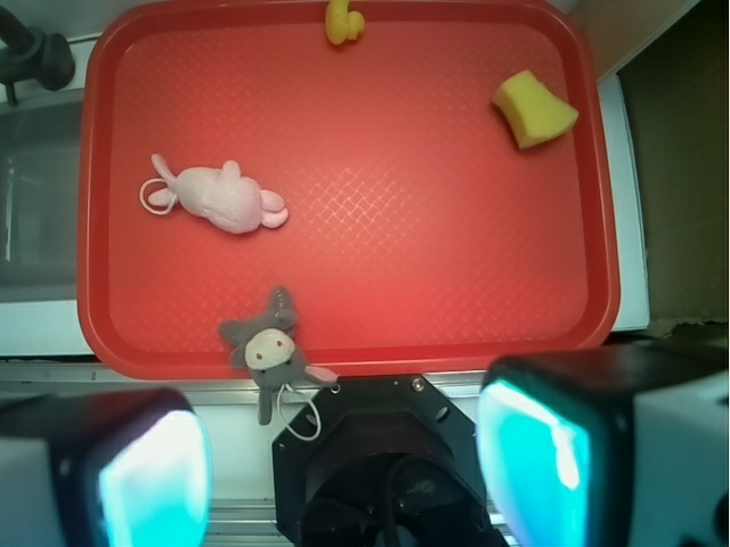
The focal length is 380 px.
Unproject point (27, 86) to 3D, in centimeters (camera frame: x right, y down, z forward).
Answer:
(-27.4, -16.6, 29.1)

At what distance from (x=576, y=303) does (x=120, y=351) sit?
0.349 meters

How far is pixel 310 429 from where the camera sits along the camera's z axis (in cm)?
26.6

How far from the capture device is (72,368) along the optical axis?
0.919ft

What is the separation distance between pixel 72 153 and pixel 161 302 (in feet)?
0.472

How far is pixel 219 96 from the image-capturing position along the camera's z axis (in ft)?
0.953

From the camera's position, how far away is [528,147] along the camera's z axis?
0.964 feet

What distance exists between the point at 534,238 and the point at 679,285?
0.118m

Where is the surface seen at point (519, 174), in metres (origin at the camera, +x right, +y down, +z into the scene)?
(0.137, -0.082, 0.293)

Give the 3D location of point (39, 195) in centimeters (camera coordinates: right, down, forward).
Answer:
(-24.9, -6.8, 28.5)

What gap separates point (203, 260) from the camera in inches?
11.18

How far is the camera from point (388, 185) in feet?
0.953

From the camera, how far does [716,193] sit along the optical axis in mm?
235

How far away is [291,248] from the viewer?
0.286 meters

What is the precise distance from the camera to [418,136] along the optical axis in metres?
0.293

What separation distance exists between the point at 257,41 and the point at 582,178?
28.3cm

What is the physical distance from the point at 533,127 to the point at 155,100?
29.4 cm

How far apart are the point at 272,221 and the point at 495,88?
0.688 ft
